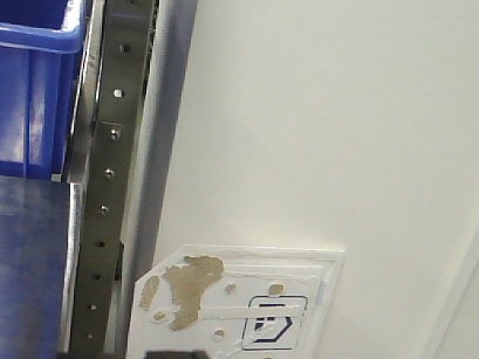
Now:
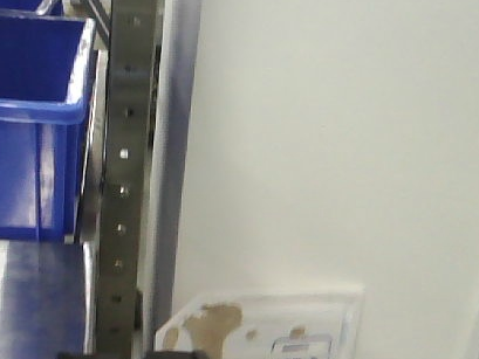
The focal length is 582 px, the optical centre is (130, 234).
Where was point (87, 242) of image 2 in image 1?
[74, 182]
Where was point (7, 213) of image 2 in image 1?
out of view
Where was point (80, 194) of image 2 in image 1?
[70, 134]
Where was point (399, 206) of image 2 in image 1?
[389, 171]
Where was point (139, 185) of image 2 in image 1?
[131, 129]
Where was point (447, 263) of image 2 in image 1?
[429, 232]
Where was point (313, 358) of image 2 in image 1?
[287, 317]
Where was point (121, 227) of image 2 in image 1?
[110, 170]
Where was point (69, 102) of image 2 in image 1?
[65, 30]
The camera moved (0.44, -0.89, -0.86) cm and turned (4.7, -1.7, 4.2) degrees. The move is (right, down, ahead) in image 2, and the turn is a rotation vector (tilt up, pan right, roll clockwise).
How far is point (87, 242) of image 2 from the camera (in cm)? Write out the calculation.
In image 1: (74, 182)
Lens distortion: small
Corrected for the turn = (74, 182) rotated by (-4.7, 1.7, -4.2) degrees = (90, 233)
Parallax in y = 233 - 242 = -9 px, too small to triangulate
Depth by eye ≈ 59.7 cm
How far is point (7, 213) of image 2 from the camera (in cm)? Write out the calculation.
In image 1: out of view, so can't triangulate
Depth by eye ≈ 58.8 cm
